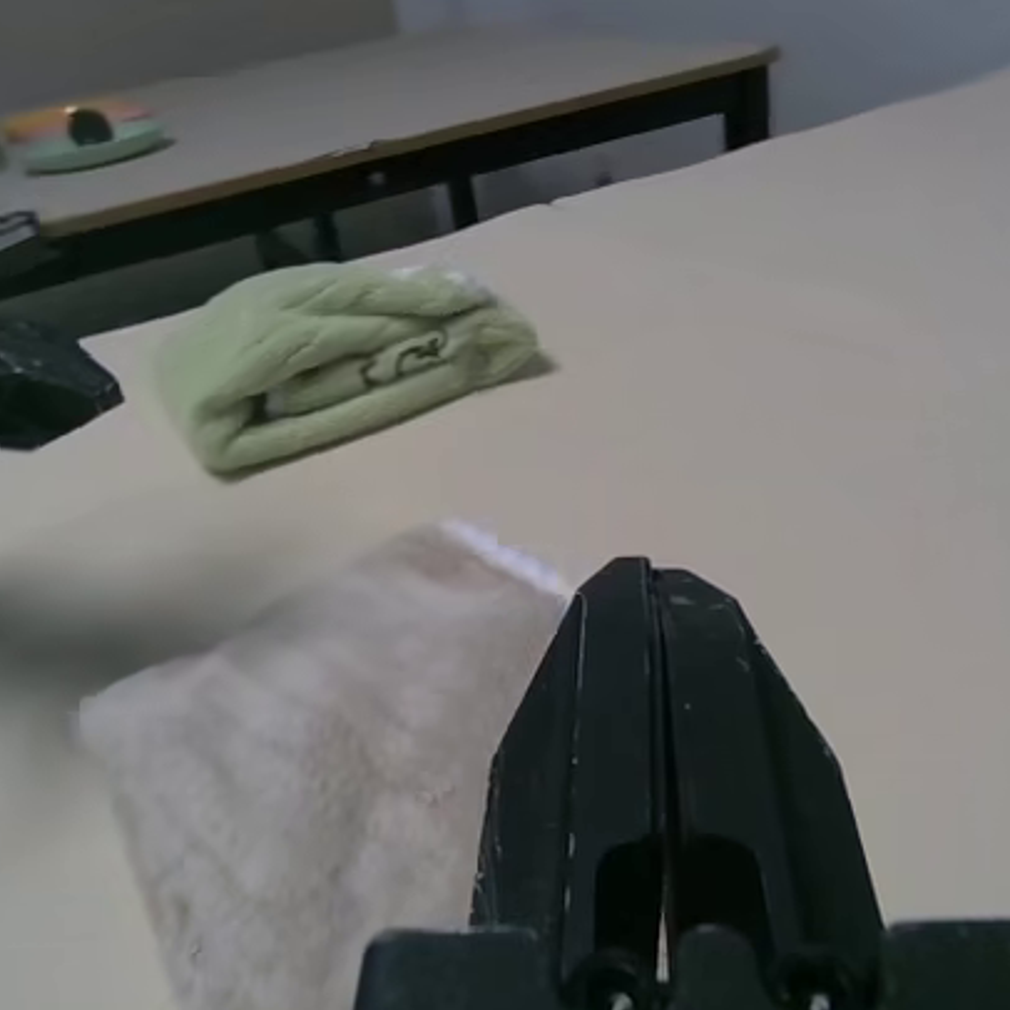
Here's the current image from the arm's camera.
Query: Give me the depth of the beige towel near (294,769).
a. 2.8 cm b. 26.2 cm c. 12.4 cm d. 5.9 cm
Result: b
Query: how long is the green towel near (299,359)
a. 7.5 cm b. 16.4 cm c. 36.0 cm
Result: b
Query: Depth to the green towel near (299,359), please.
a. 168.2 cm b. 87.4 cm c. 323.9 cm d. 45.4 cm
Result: d
